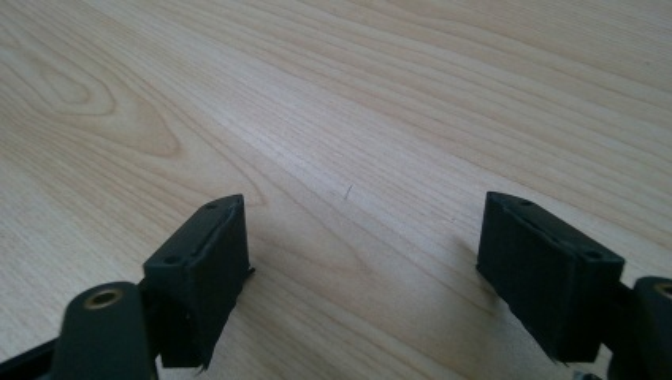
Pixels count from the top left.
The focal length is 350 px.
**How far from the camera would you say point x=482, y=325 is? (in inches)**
Maybe 4.1in.

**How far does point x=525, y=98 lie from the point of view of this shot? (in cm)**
Depth: 14.6cm.

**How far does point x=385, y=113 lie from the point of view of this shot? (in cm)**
Looks like 14.1cm.

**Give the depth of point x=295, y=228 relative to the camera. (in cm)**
About 11.4cm from the camera.

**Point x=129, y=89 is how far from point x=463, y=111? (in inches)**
Best guess: 5.5in.

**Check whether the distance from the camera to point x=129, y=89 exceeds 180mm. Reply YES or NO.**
NO.

